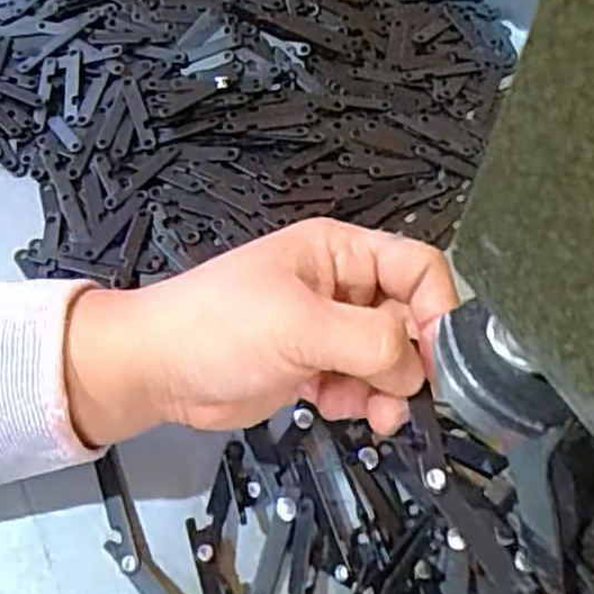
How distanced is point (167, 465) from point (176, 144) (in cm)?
17.1

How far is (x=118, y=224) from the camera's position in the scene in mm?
396

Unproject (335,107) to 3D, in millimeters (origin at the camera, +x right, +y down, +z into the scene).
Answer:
(22, -109, 437)

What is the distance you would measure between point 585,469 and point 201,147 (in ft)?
0.892

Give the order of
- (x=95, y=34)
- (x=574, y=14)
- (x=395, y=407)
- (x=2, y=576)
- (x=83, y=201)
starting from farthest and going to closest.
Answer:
1. (x=95, y=34)
2. (x=83, y=201)
3. (x=2, y=576)
4. (x=395, y=407)
5. (x=574, y=14)

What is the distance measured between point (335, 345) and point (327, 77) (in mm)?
246

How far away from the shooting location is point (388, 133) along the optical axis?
1.420 feet

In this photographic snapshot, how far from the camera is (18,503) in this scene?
331mm

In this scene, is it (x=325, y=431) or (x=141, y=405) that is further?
(x=325, y=431)

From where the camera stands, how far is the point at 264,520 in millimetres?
332

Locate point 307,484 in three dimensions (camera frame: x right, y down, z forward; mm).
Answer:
(3, 74, 334)

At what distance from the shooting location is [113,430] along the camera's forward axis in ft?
0.969

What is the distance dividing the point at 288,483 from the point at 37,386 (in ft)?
0.377

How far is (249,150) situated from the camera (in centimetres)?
41.9

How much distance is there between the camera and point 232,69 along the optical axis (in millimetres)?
439

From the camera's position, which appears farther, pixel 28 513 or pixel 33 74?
pixel 33 74

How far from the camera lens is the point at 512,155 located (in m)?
0.092

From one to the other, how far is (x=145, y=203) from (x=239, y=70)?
0.102 metres

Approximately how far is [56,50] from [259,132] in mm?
140

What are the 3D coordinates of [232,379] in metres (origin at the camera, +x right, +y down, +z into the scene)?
(-0.022, 0.026, 0.263)

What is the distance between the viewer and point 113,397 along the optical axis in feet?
0.916

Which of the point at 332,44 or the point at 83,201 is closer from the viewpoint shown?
the point at 83,201

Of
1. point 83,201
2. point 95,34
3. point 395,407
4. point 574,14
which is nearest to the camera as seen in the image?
point 574,14
